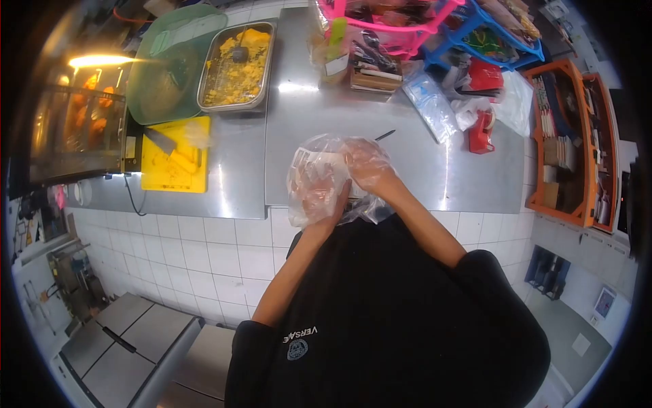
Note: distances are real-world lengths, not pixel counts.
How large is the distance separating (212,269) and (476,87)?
80.62 inches

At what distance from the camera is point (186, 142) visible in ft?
1.77

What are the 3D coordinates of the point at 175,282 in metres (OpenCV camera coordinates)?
(-1.522, 0.750, 1.606)

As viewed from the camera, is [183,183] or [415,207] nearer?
[415,207]

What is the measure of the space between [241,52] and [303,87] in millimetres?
222

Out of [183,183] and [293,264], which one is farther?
[183,183]

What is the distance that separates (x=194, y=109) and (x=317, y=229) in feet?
1.76

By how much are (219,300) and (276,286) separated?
5.507ft

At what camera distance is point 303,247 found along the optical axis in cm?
42.2

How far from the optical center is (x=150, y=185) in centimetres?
58.3

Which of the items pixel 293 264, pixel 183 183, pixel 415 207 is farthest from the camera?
pixel 183 183

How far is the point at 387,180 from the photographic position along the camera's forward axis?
372 mm

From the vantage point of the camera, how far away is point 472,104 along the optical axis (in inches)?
18.14

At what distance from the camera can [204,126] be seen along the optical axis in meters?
0.54

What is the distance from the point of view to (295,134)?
0.60 metres

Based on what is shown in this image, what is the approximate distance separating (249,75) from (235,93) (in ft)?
0.23

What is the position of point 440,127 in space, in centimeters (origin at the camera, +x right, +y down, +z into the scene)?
(35.0, -24.6, 53.4)

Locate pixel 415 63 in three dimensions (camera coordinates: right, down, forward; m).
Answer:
(0.267, -0.433, 0.467)

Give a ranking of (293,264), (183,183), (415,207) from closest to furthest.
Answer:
1. (415,207)
2. (293,264)
3. (183,183)

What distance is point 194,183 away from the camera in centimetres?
58.7

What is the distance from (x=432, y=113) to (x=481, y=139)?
187mm

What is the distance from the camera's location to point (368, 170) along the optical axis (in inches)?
14.74
